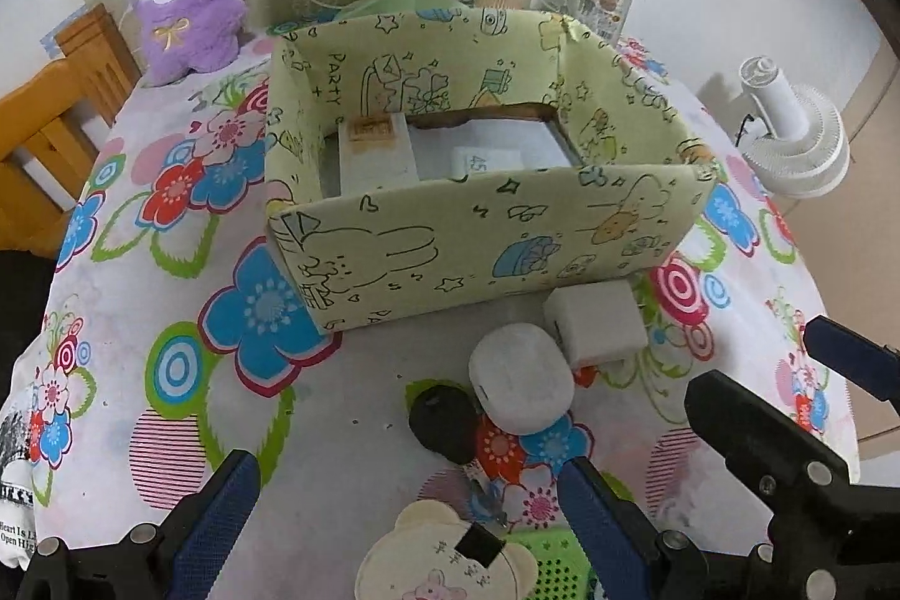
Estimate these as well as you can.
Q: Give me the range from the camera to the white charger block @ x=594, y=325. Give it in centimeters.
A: 17.3 cm
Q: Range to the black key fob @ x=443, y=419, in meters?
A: 0.179 m
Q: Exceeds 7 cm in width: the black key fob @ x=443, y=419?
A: No
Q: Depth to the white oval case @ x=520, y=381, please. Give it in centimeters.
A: 16.9 cm
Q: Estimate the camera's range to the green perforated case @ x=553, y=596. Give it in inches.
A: 5.7 in
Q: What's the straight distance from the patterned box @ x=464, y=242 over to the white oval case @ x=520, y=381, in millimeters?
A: 70 mm
